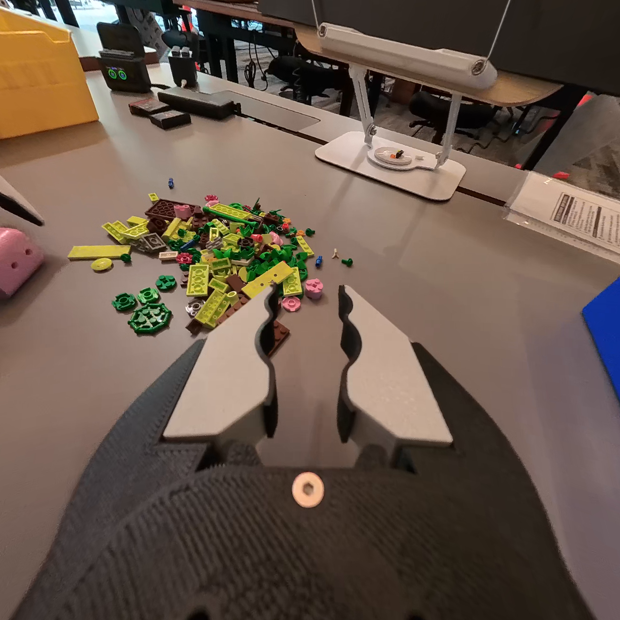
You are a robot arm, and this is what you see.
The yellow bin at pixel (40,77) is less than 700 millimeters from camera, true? yes
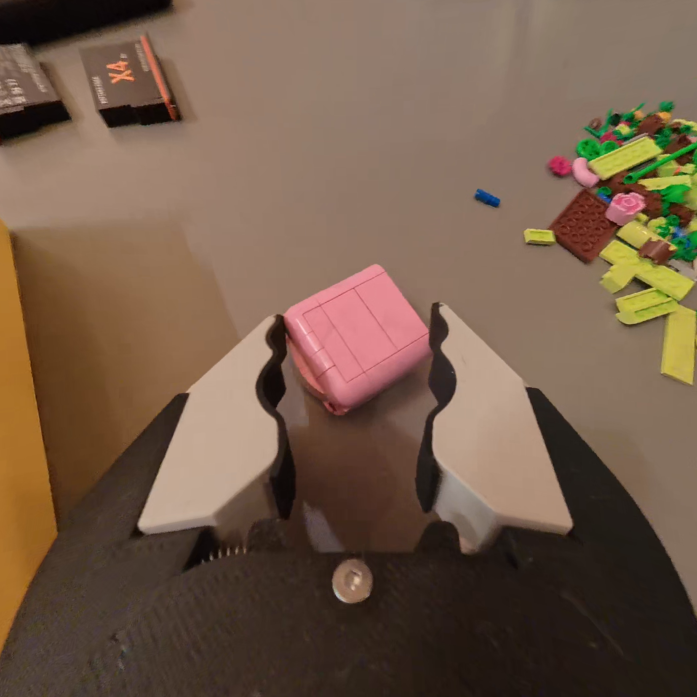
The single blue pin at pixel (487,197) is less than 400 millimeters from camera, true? yes
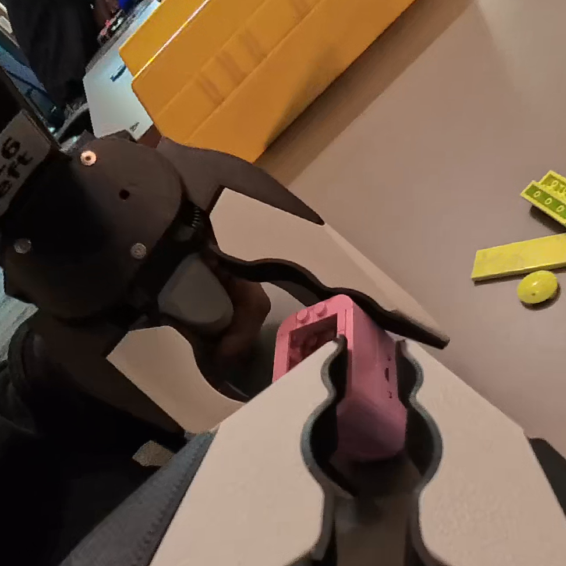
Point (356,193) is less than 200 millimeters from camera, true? no
